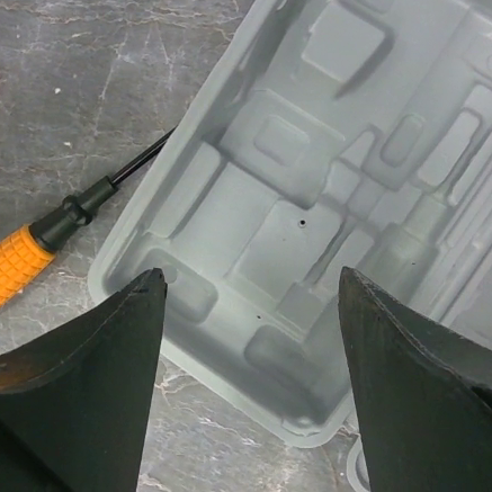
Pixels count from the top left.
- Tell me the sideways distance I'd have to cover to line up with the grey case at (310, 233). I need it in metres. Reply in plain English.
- I'd say 0.023 metres right.
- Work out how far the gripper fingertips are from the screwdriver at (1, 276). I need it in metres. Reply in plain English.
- Roughly 0.126 metres.
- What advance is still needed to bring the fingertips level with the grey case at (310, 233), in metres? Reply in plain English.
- Estimated 0.041 metres.
